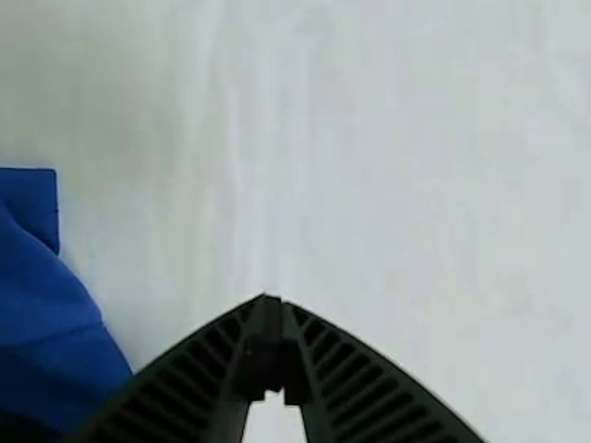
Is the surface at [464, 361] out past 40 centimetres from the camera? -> No
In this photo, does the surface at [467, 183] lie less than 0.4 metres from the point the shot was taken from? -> Yes
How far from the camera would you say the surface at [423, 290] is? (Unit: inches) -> 7.2 inches
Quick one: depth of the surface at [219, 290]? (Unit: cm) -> 18.8 centimetres
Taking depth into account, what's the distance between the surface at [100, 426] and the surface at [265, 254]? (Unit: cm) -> 9.4 centimetres
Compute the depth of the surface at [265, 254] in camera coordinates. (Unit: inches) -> 7.3 inches
